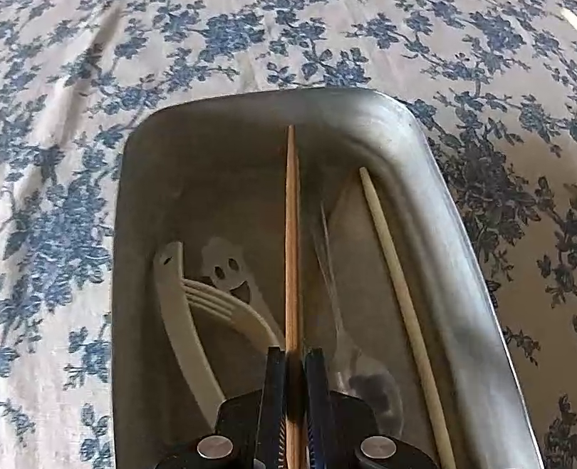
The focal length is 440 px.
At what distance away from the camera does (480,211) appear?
8.59 inches

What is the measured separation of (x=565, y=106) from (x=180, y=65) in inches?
11.28

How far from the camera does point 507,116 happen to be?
263 millimetres

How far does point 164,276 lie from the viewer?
0.582 feet

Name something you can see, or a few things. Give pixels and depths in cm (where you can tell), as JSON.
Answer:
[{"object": "clear spoon", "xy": [354, 360]}, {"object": "metal tray", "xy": [268, 98], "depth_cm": 18.6}, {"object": "cream chopstick", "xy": [404, 310], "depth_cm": 18.3}, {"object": "brown wooden chopstick", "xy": [291, 232]}, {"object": "white fork", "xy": [219, 299], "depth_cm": 16.6}]

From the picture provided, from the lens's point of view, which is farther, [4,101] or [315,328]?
[4,101]

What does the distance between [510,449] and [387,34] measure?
0.977ft

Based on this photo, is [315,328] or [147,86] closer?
[315,328]

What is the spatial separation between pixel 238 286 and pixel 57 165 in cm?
14.2

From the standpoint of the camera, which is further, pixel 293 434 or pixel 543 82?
pixel 543 82

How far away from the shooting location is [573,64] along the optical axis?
31.2 cm

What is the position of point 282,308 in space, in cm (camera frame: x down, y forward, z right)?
(3.2, 18.6, -0.3)

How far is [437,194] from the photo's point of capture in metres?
0.162

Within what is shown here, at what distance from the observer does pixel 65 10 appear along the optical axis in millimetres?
352

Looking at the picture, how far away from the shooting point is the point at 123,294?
0.140 meters

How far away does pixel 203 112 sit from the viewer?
184mm

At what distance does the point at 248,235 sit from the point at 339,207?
0.154 ft

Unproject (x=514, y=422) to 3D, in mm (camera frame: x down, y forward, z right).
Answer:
(58, 114, 70)
